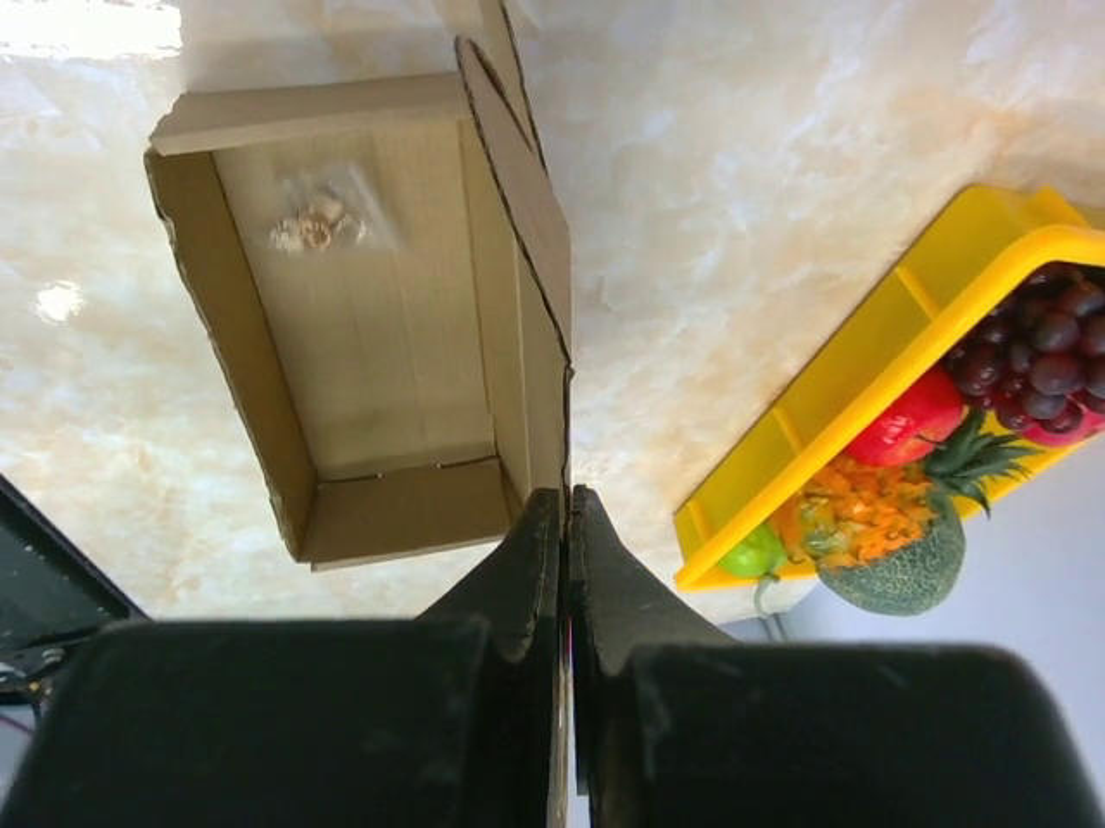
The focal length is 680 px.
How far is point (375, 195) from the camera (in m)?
0.25
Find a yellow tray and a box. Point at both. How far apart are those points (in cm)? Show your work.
Yellow tray: pixel (991, 237), depth: about 31.1 cm
Box: pixel (397, 378), depth: about 30.4 cm
Gap in the image plane: about 28.3 cm
Depth gap = 31.1 - 30.4 = 0.7 cm
Straight-line distance = sqrt(gap in the image plane^2 + depth gap^2) = sqrt(28.3^2 + 0.7^2) = 28.3 cm
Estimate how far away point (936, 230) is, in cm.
34.2
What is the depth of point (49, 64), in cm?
20.1
